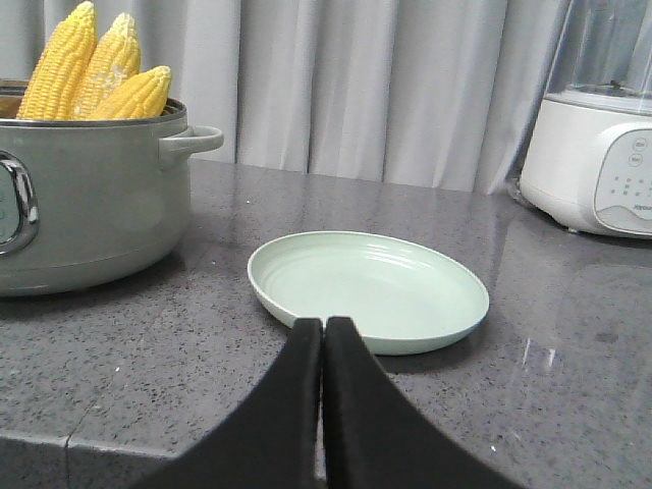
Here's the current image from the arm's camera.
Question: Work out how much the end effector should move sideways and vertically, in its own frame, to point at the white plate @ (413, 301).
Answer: Right: 0.076 metres; down: 0.141 metres.

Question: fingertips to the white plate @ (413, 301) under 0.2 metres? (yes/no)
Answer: No.

